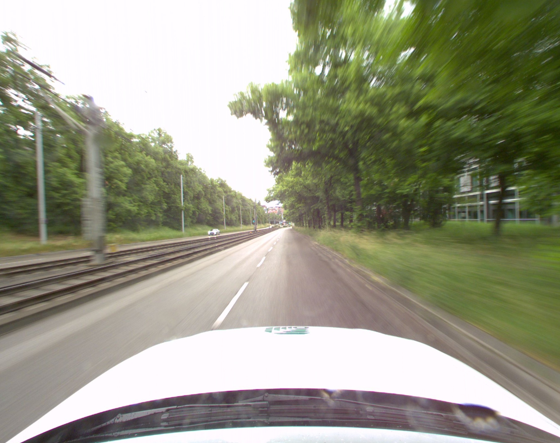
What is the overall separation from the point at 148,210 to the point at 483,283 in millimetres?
43754

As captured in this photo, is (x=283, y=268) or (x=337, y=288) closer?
(x=337, y=288)

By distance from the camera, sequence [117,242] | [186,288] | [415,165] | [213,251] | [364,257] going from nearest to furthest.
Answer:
[186,288]
[364,257]
[117,242]
[415,165]
[213,251]

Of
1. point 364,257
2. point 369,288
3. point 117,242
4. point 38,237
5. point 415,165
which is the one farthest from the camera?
point 38,237

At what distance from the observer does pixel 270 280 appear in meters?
7.45

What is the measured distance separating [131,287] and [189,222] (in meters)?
55.3

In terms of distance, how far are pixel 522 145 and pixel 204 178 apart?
67.6 metres

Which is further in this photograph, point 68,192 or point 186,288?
point 68,192

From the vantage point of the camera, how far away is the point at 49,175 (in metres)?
22.9

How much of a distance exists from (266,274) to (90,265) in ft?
25.7

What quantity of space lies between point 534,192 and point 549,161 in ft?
27.7

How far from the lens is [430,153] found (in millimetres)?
11798

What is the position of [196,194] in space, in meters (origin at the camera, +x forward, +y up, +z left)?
(65.15, 6.43, 20.06)

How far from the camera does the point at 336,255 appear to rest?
12229mm

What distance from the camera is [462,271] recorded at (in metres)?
4.43

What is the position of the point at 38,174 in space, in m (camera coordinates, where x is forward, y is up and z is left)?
(23.42, 3.96, 20.66)

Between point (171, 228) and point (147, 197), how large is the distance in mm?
12405

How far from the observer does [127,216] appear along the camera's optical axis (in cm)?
3175

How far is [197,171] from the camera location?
67.3 metres

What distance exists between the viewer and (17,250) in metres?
18.8

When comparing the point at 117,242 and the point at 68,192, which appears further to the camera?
the point at 68,192

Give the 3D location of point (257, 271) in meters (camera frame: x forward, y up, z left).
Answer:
(8.87, -1.63, 0.73)

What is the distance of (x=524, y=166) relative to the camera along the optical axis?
11.3m
